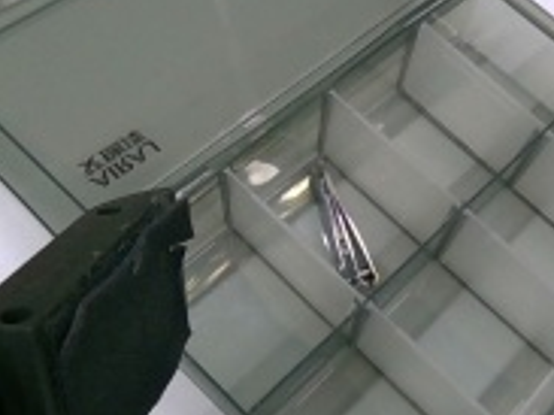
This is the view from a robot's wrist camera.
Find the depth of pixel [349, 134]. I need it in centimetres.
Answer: About 24.2 cm from the camera.
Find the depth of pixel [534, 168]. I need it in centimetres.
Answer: About 24.6 cm from the camera.
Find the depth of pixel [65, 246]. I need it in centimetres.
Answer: About 8.9 cm from the camera.
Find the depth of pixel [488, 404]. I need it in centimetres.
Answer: About 22.3 cm from the camera.
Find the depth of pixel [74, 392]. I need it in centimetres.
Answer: About 7.5 cm from the camera.
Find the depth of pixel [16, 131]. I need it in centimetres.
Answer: About 25.5 cm from the camera.
